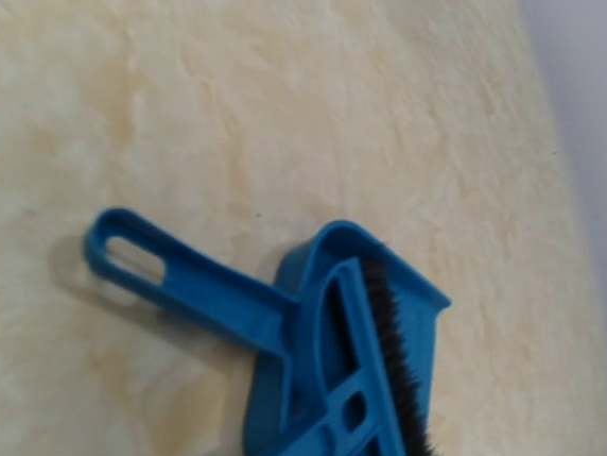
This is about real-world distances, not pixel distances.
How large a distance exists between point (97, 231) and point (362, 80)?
199mm

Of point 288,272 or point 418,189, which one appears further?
point 418,189

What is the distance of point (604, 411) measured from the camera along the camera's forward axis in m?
0.465

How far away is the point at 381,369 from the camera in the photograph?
0.674 feet

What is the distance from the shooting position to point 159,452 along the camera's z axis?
158 millimetres

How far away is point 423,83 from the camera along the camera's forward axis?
361mm

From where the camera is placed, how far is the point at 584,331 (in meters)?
0.473

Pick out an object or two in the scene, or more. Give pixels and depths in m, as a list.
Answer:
- blue brush (378,355): 0.205 m

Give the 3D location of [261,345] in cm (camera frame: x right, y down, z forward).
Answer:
(-1.4, 4.0, 17.9)

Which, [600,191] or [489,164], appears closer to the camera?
[489,164]

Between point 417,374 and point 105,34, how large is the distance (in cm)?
20.2

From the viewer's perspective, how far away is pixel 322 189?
249 millimetres

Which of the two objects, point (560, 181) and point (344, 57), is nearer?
point (344, 57)

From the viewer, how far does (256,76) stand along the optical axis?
0.238 metres

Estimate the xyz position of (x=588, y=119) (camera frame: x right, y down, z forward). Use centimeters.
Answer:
(33.1, -12.6, 58.3)

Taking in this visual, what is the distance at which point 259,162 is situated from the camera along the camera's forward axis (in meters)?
0.225

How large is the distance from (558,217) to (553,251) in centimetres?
5.6

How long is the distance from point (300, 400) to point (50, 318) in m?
0.087
